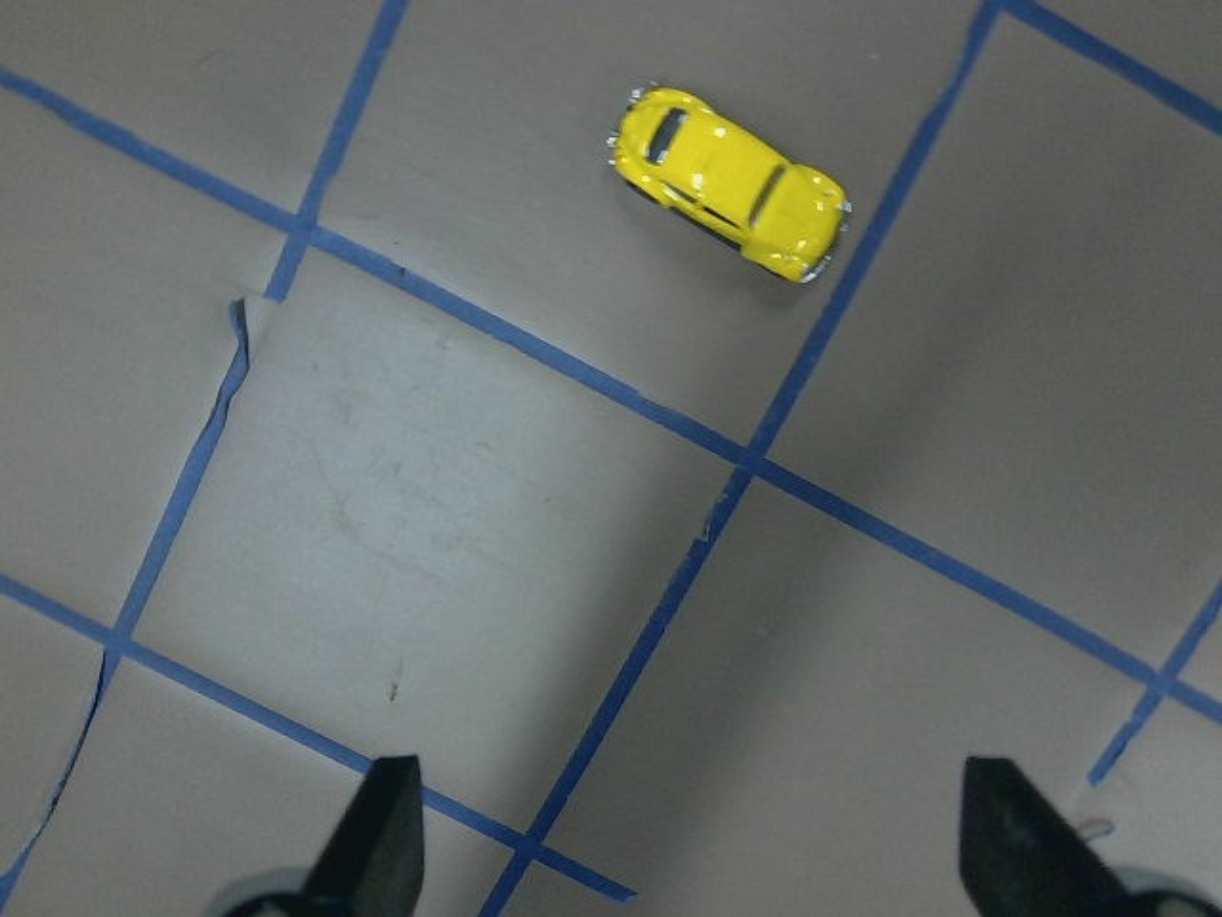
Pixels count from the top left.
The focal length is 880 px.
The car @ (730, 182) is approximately 4.2 cm in width.
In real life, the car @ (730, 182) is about 10.9 cm long.
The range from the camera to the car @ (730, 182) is 37.7 cm.
